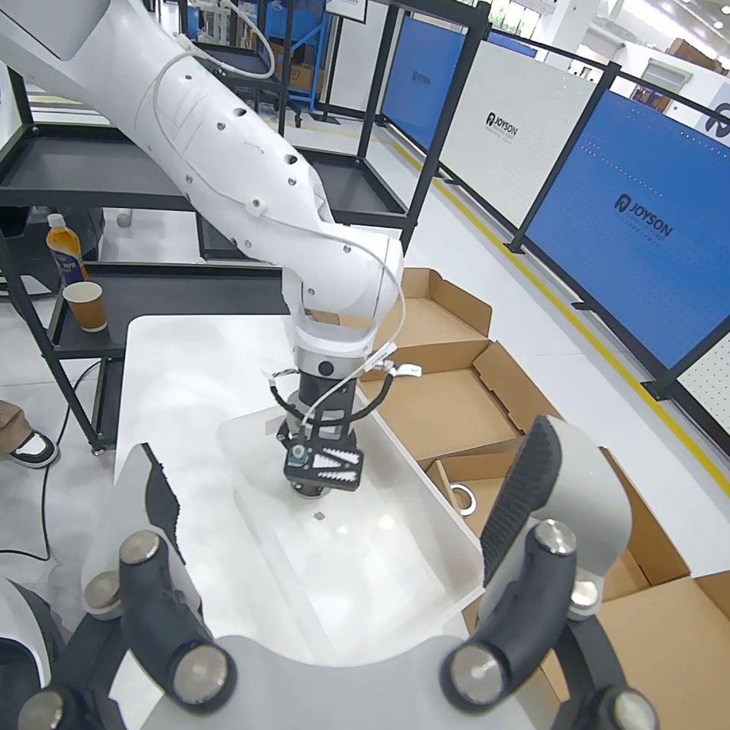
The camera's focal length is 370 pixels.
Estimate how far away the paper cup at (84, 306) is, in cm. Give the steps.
True size ≈ 10.8 cm
Edge pixels: (81, 281), (88, 331)
Apparent size = √((88 − 81)² + (331 − 281)²) = 50 px
Depth = focal length × true size / apparent size = 370 × 10.8 / 50 = 79.9 cm
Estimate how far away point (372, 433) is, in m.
0.483
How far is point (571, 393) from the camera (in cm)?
161.3
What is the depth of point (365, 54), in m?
2.894
